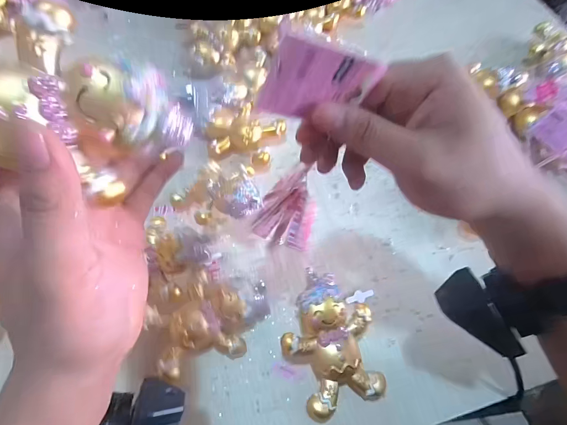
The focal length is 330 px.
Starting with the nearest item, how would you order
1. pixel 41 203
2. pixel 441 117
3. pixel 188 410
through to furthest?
1. pixel 41 203
2. pixel 441 117
3. pixel 188 410

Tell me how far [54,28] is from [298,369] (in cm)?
59.7

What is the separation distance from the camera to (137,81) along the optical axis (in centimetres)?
14.1

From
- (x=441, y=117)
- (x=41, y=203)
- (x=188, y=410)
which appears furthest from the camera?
(x=188, y=410)

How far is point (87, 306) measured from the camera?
0.457 ft

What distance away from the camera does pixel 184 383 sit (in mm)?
301

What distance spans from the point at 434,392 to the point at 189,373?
0.230 meters

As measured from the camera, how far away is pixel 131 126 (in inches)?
5.63

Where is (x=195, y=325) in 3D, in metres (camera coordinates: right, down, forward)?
(-0.078, 0.101, 0.293)

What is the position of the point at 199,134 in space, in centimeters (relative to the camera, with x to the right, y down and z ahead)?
(-10.8, -10.0, 42.3)

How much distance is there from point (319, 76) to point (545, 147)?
0.406 m

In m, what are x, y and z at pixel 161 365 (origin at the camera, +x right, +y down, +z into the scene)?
(-0.106, 0.133, 0.286)

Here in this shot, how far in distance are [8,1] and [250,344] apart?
0.625 m

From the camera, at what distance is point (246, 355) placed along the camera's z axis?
1.033 feet

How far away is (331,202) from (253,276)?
12.9 cm

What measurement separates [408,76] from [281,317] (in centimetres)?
24.9

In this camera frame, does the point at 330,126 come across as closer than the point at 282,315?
Yes

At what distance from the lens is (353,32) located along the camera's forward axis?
1.762 feet

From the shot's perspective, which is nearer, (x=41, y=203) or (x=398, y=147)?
(x=41, y=203)

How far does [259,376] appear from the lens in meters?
0.308

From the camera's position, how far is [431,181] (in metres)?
0.170

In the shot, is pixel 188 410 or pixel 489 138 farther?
pixel 188 410

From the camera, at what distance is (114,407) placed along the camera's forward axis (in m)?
0.212
